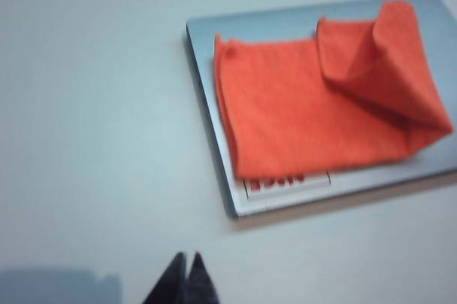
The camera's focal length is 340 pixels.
Question: What's the distance from my viewpoint to the laptop in millimeters? Answer in a sentence.
Answer: It's 389 mm away.

Question: side-to-side offset of the laptop from fingertips
Report lengths in millimeters. Tell me briefly.
Answer: Best guess: 89 mm right.

